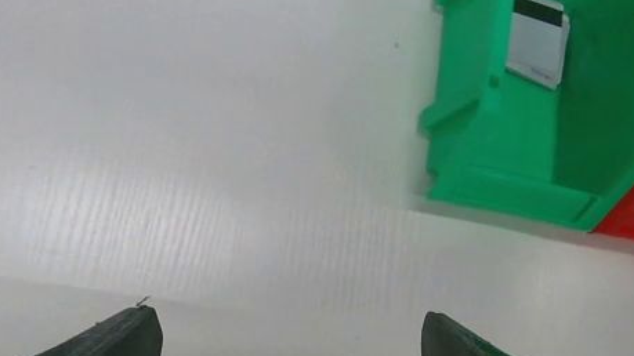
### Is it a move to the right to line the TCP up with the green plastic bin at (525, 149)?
Yes.

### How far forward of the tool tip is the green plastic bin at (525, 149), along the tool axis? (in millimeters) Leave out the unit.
216

